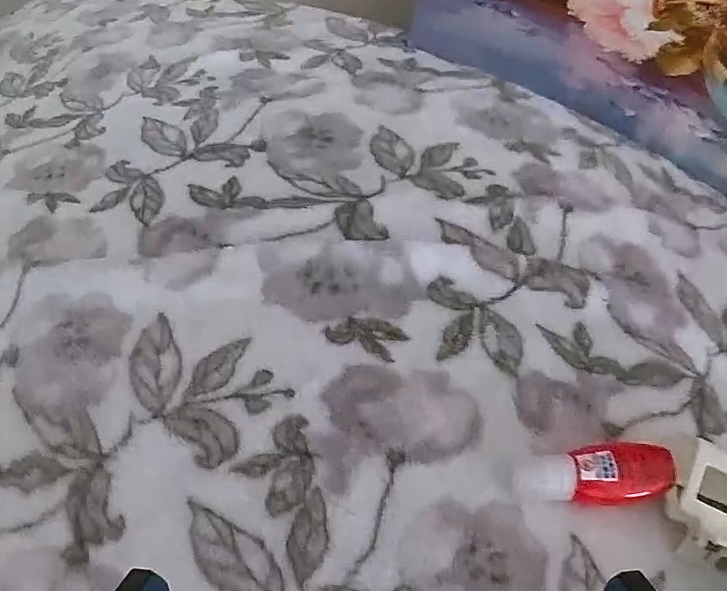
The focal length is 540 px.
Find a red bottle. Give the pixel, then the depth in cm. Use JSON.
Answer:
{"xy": [613, 474], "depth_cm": 19.6}

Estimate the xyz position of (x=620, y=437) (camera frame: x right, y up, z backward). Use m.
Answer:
(0.120, -0.061, -0.225)

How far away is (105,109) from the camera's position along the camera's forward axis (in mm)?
353

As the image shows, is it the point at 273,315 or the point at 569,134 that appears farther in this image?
the point at 569,134

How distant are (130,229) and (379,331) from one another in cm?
14.9

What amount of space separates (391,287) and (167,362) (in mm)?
111

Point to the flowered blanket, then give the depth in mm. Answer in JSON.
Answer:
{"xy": [174, 366], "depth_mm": 230}

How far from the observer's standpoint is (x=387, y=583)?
0.594 ft

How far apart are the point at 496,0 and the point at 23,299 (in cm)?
38.1

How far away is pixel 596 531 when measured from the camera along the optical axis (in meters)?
0.198

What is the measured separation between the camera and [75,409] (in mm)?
213

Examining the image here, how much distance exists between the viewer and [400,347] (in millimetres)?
245

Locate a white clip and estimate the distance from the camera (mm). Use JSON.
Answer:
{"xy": [723, 502], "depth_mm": 187}

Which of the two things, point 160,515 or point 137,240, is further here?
point 137,240

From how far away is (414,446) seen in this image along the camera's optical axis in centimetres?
21.6

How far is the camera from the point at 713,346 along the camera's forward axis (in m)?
0.265

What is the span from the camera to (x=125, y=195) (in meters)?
0.295

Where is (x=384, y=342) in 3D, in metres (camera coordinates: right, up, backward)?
(0.009, -0.021, -0.246)

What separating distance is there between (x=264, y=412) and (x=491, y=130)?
0.822 feet

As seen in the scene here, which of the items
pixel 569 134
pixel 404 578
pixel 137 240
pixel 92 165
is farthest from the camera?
pixel 569 134
